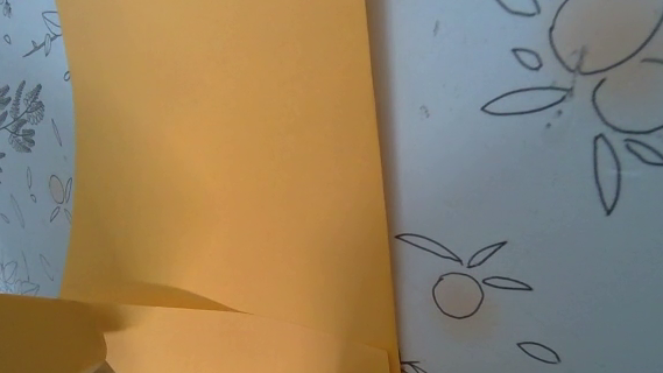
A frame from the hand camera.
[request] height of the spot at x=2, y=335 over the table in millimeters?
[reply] 38 mm
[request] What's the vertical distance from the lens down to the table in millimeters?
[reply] 69 mm
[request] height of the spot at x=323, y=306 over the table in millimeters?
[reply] 0 mm
